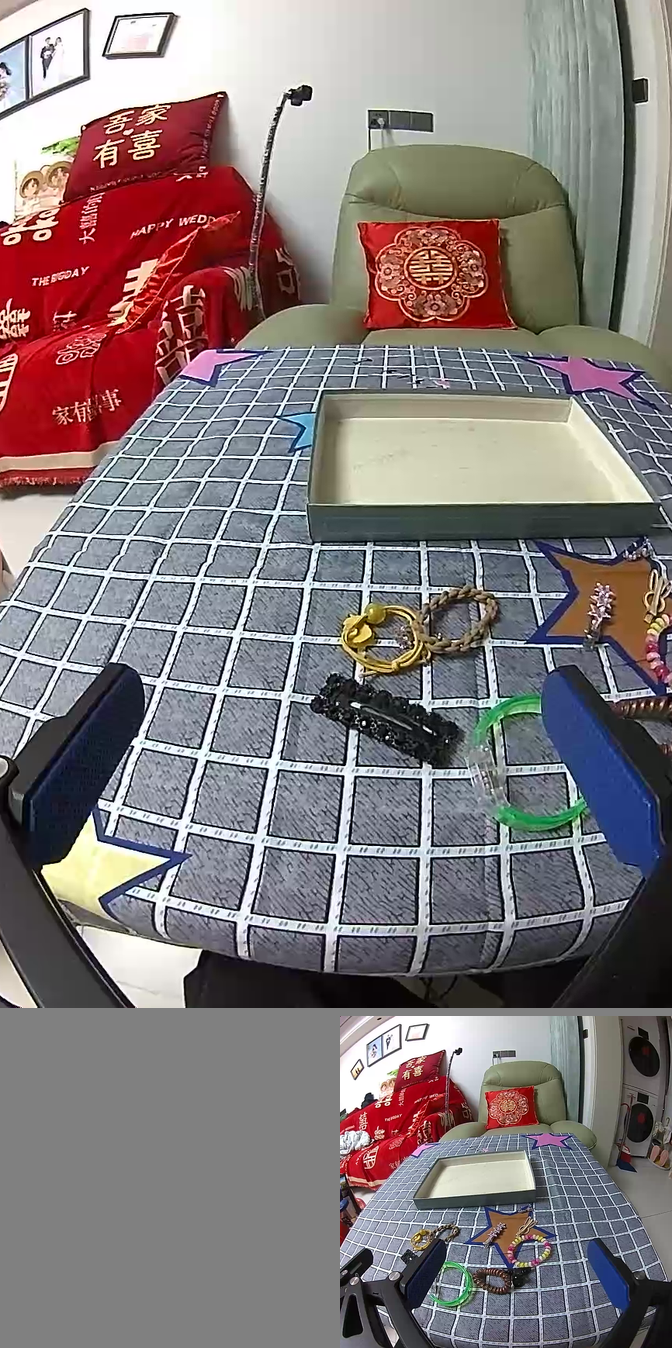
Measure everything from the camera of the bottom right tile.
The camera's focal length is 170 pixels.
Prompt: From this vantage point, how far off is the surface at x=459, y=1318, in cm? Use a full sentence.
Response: Relative to the camera, the surface at x=459, y=1318 sits at a depth of 17cm.

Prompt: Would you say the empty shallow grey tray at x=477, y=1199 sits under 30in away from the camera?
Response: Yes

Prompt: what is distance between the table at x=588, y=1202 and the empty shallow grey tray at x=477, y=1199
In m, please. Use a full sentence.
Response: A string stretched from the table at x=588, y=1202 to the empty shallow grey tray at x=477, y=1199 would measure 0.25m.

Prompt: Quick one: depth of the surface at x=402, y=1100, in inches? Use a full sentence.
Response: The estimated depth of the surface at x=402, y=1100 from the camera is 60in.

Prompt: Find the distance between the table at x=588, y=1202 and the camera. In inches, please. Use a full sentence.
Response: The distance from the camera to the table at x=588, y=1202 is 14in.

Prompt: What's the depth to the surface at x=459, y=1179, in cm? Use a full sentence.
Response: The range from the camera to the surface at x=459, y=1179 is 46cm.

